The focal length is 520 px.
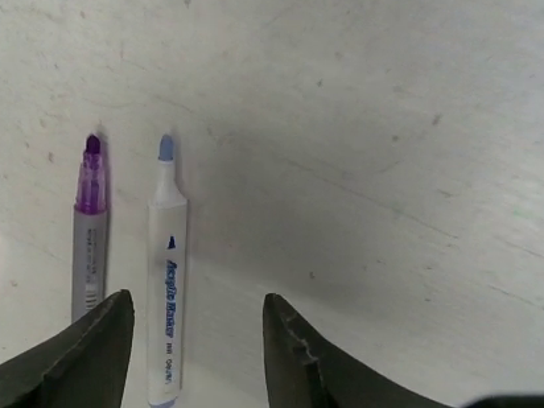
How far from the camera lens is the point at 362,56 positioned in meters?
0.133

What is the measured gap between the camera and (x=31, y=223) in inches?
7.31

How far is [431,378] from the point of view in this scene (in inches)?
6.53

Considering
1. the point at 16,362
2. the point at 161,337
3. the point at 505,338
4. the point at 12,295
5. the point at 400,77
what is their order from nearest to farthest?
1. the point at 16,362
2. the point at 400,77
3. the point at 505,338
4. the point at 161,337
5. the point at 12,295

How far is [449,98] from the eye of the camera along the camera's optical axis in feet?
0.433

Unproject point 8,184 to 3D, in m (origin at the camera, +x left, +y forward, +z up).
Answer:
(0.096, 0.181, 0.008)

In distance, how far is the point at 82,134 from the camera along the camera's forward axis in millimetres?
164

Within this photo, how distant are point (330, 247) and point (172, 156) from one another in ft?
0.179

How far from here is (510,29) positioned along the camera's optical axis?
0.405 ft

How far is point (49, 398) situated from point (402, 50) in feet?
0.356

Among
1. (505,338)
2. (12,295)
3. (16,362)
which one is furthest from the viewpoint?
(12,295)

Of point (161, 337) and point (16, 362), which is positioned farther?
point (161, 337)

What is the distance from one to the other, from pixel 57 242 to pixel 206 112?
0.082 m

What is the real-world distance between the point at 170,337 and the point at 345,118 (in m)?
0.099

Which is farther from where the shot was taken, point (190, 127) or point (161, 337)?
point (161, 337)

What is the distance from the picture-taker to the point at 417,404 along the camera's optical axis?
2.93 inches

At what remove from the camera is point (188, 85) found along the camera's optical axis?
0.148 meters

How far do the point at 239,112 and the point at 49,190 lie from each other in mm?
78

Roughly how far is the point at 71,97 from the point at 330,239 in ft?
0.299

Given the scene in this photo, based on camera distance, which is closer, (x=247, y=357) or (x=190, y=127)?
(x=190, y=127)

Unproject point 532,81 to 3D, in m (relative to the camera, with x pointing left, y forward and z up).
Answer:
(-0.059, 0.126, 0.028)

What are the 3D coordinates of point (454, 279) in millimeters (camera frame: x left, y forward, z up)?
(-51, 151, -22)

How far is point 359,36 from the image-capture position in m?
0.132
